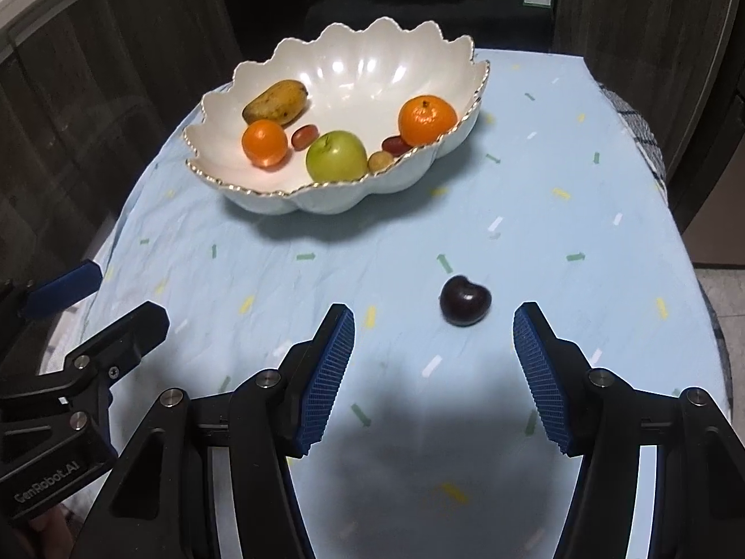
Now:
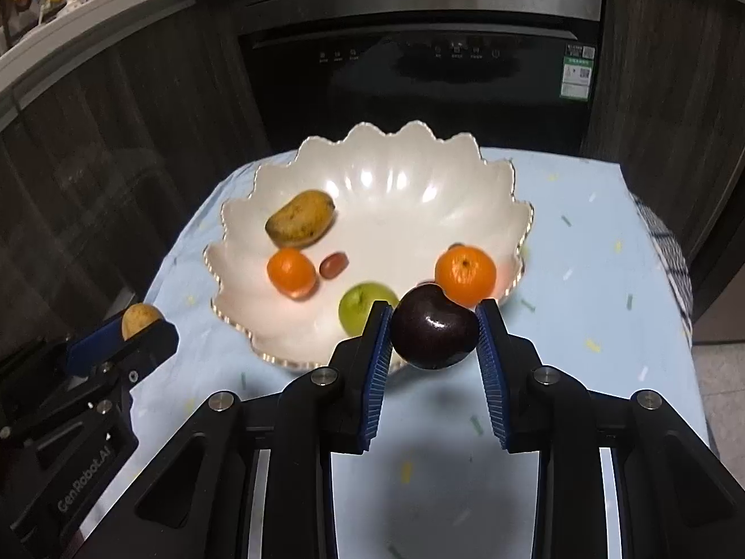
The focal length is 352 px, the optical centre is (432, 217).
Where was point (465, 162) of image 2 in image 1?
[429, 45]
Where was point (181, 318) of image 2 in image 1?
[160, 210]
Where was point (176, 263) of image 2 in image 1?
[158, 167]
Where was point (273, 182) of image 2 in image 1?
[249, 77]
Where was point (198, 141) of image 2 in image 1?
[180, 73]
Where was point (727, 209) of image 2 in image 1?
[702, 122]
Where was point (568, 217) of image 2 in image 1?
[531, 94]
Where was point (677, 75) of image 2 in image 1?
out of view
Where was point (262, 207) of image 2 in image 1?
[239, 98]
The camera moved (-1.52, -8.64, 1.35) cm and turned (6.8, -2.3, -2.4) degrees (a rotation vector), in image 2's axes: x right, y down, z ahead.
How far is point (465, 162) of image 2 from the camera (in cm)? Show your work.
In image 1: (429, 45)
Lens distortion: too large to triangulate
Depth by eye ≈ 35.2 cm
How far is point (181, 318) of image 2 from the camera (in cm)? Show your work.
In image 1: (160, 210)
Lens distortion: too large to triangulate
Depth by eye ≈ 27.9 cm
